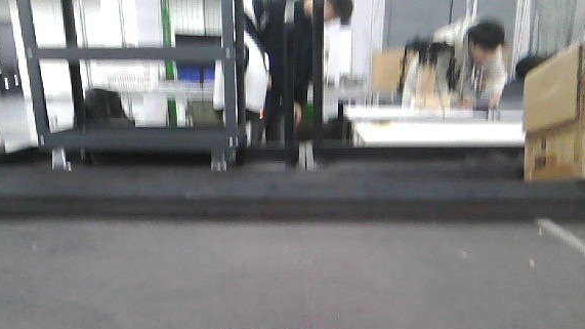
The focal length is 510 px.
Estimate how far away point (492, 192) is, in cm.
93.7
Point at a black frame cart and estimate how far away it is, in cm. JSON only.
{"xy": [220, 140], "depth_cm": 153.6}
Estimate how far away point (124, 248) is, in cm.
83.3
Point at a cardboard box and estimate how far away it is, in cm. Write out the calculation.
Pixel: (565, 87)
Opposite edges: (563, 50), (563, 177)
Apparent span = 177 − 50 = 127 px
Physical span ≈ 25.4 cm
Distance = focal length × physical span ÷ apparent span = 510 × 25.4 ÷ 127 = 102.0 cm
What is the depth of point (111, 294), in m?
0.68
